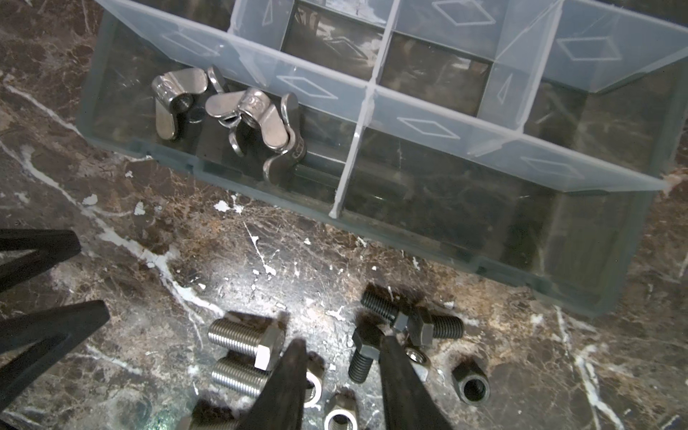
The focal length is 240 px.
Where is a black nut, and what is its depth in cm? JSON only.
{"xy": [469, 380], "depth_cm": 16.9}
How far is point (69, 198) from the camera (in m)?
0.183
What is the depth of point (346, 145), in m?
0.171
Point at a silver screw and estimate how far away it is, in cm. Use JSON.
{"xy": [240, 338], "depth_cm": 16.4}
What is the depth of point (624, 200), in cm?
12.8
